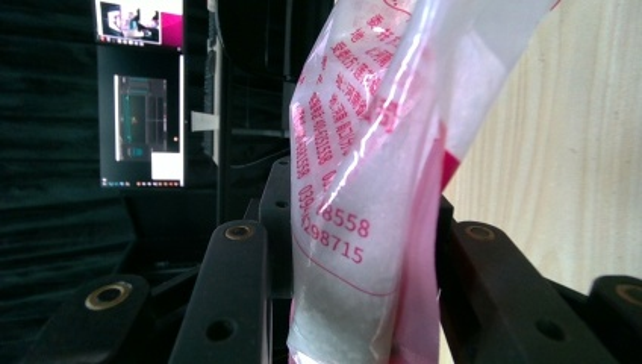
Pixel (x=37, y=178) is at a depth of 198.9 cm.
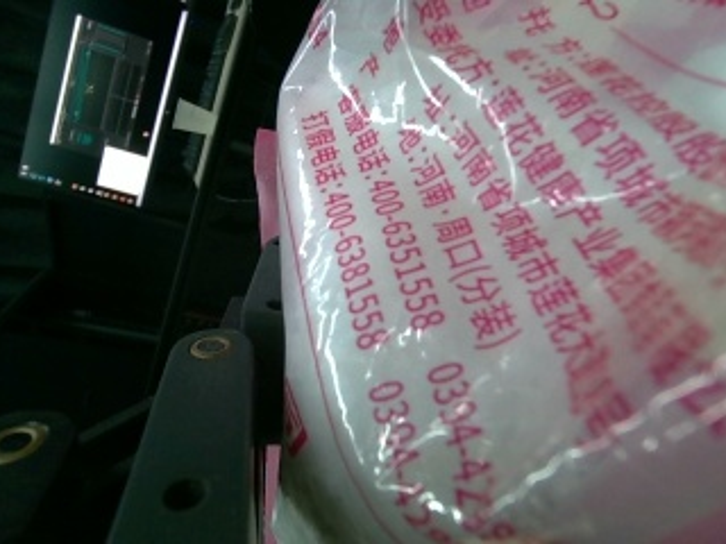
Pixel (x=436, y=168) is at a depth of 8.2 cm.
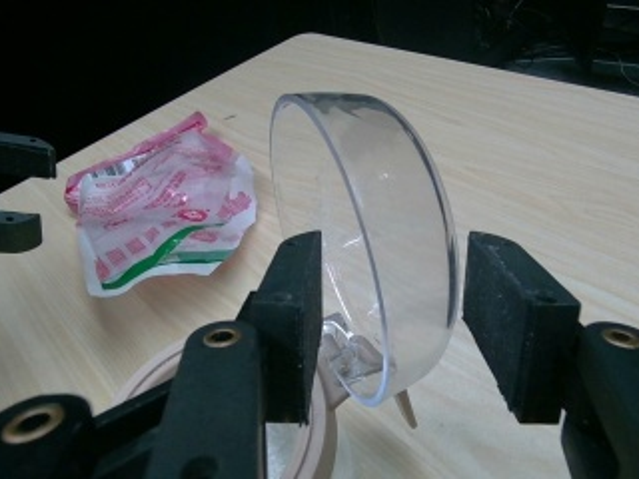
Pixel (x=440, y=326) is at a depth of 8.8 cm.
